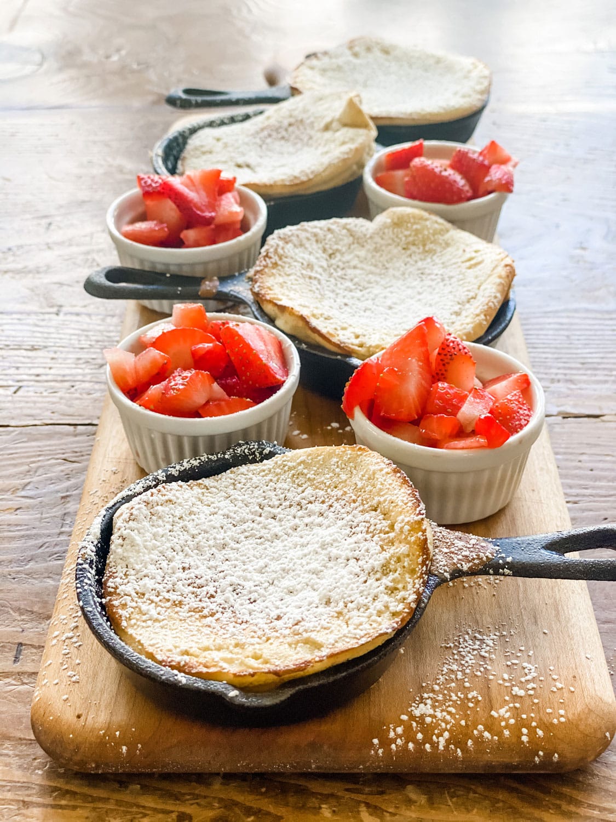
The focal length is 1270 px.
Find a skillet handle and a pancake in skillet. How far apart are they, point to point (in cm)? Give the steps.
Skillet handle: pixel (224, 97), depth: about 83.4 cm
Pancake in skillet: pixel (270, 566), depth: about 47.6 cm
Difference across the image: about 26.8 cm
Depth difference = 83.4 - 47.6 = 35.8 cm
Distance = sqrt(difference across the image^2 + depth difference^2) = sqrt(26.8^2 + 35.8^2) = 44.7 cm
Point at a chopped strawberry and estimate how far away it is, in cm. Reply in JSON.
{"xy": [254, 353], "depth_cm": 55.1}
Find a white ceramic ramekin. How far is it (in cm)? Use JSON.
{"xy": [466, 468], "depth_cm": 52.0}
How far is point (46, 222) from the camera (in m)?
0.80
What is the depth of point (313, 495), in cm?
50.2
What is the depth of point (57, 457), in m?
0.60
